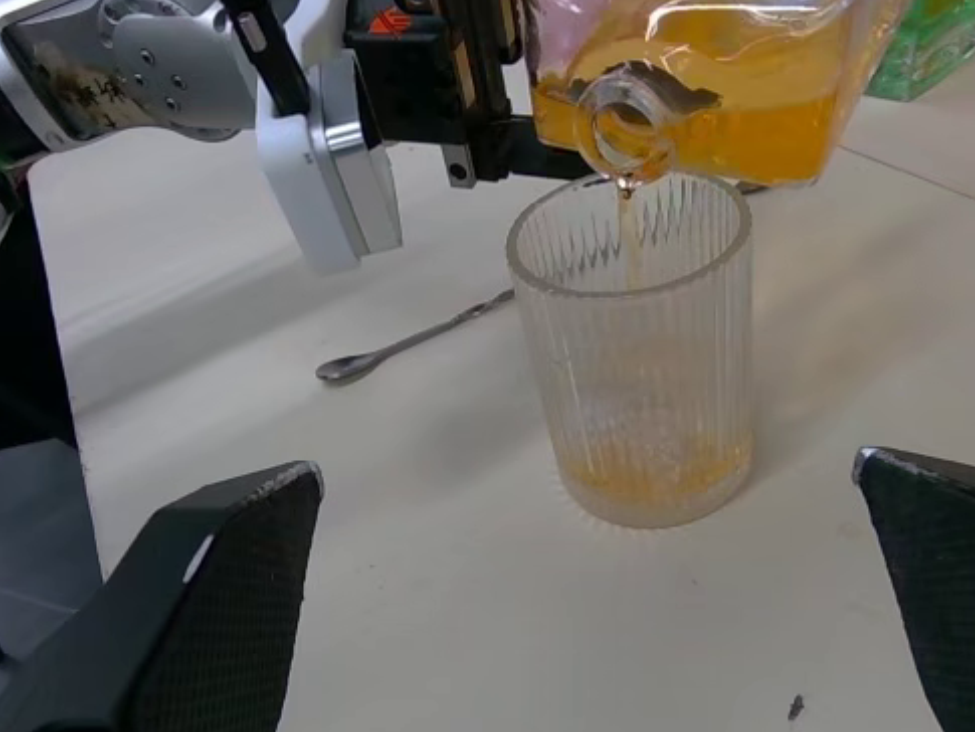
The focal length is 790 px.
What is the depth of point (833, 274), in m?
0.327
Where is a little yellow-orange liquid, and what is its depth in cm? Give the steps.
Pixel: (758, 71)
Edge pixels: (586, 41), (847, 88)
Size in pixels = sqrt((847 - 586)^2 + (88 - 41)^2) = 265 px
Physical size: about 6.7 cm
Depth = focal length * physical size / size in pixels = 790 * 6.7 / 265 = 20.0 cm
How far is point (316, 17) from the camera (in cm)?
20.6
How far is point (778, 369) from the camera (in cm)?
29.3
